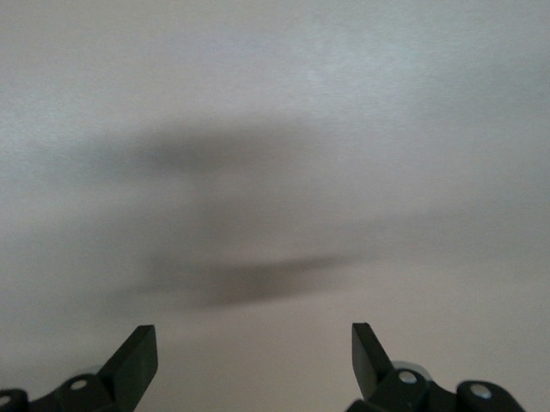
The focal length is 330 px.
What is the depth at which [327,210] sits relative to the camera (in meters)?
0.222

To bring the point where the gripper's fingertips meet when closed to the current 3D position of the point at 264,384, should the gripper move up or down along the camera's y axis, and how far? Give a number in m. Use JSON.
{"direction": "down", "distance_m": 0.081}

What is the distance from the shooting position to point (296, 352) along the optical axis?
0.254 m

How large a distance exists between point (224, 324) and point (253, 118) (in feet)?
0.496

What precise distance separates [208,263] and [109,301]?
82mm

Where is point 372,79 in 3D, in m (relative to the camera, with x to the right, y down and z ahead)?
(0.057, -0.077, 0.199)

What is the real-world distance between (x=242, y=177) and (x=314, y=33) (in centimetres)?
9.7

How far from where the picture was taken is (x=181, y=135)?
0.690ft

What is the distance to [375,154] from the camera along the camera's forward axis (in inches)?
8.33

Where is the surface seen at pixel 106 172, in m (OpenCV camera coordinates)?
(-0.112, -0.023, 0.217)

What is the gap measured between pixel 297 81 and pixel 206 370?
223 millimetres

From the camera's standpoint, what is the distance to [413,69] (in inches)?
7.78

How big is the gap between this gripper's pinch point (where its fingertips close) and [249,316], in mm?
85

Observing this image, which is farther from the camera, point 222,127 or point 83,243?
point 83,243

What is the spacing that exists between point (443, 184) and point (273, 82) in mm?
127

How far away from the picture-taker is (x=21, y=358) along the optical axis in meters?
0.258

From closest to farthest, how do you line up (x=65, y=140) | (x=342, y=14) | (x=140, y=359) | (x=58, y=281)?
(x=140, y=359) → (x=342, y=14) → (x=65, y=140) → (x=58, y=281)

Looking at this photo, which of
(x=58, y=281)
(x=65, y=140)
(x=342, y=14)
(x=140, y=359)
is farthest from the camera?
(x=58, y=281)

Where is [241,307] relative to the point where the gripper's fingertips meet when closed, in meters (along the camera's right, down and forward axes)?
(-0.016, 0.014, 0.080)

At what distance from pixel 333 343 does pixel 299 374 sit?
0.039 metres

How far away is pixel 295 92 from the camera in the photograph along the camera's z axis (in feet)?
0.663

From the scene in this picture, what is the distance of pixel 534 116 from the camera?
0.669ft

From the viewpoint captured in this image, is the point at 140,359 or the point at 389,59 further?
the point at 389,59

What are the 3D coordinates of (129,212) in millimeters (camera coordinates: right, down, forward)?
(-100, 3, 225)

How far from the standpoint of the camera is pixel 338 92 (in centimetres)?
20.2

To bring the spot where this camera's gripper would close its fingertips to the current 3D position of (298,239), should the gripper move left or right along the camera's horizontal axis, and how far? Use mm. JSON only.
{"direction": "right", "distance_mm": 25}

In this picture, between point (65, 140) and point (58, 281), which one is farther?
point (58, 281)
